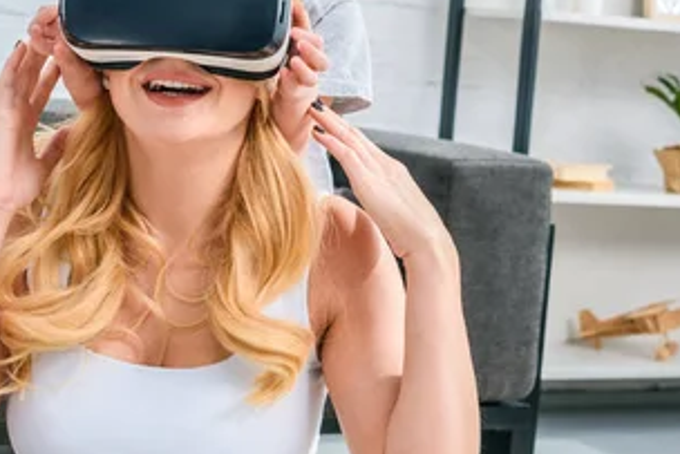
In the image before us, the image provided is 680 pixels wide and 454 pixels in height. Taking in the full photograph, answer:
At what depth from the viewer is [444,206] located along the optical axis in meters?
2.78

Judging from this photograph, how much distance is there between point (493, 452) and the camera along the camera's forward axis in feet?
9.62

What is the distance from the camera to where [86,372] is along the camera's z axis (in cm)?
126

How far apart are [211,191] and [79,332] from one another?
16 cm

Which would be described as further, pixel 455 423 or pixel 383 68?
pixel 383 68

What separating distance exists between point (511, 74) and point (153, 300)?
2.67 m

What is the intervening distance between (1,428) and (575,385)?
192 cm

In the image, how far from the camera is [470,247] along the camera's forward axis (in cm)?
280

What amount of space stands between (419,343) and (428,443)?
7cm

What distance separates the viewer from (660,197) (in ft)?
12.3

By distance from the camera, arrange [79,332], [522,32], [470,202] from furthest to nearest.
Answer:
[522,32] → [470,202] → [79,332]

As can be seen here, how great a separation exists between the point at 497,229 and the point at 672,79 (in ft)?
4.64

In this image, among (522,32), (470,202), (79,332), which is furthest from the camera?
(522,32)

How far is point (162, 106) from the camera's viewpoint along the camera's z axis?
1.21 metres

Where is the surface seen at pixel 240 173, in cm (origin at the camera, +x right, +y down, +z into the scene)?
(-7, -4, 133)

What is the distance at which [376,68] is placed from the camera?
3.72 m

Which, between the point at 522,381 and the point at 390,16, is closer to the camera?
the point at 522,381

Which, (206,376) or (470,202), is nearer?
(206,376)

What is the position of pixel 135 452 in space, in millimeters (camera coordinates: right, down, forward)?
(-140, 154, 1227)

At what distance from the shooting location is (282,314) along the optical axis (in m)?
1.31

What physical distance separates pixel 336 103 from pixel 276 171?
2.64 feet

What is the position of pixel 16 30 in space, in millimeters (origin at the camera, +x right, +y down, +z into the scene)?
(-614, -374, 3381)

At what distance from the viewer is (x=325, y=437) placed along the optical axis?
3343 mm
